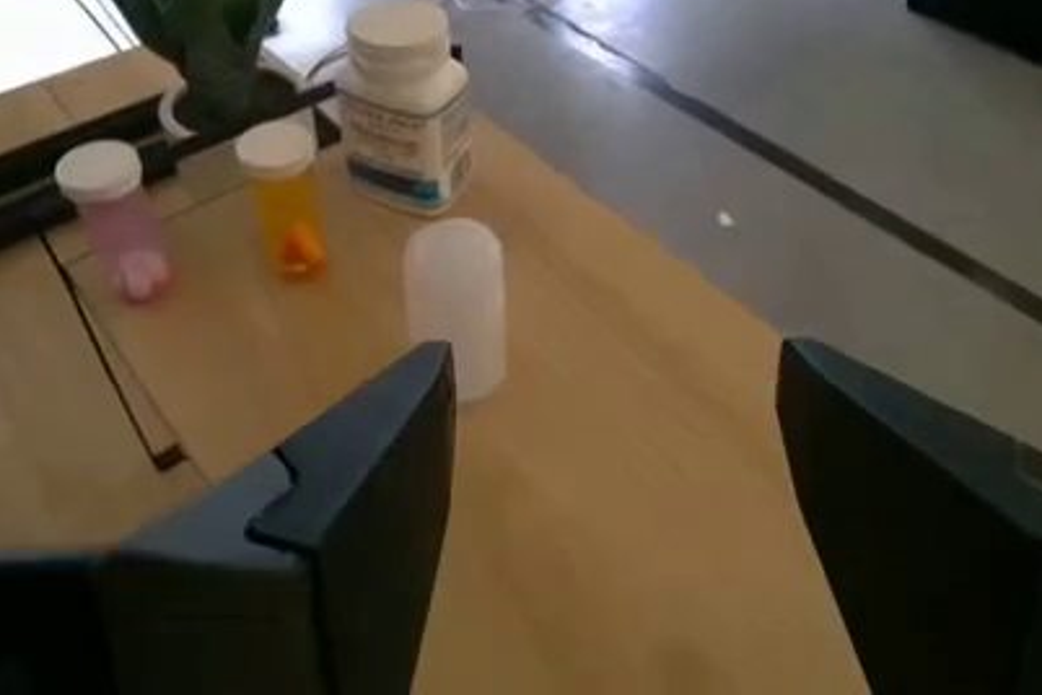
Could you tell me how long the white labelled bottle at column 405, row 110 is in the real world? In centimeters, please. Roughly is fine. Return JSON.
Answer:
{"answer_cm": 8}
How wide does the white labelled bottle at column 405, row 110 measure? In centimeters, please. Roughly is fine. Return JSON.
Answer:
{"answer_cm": 5}
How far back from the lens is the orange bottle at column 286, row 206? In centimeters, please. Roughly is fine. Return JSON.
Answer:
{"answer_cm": 32}
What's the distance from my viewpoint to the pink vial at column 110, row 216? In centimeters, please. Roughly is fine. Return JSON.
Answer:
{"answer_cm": 29}
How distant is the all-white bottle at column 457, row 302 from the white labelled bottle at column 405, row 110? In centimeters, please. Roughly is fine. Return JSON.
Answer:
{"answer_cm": 10}
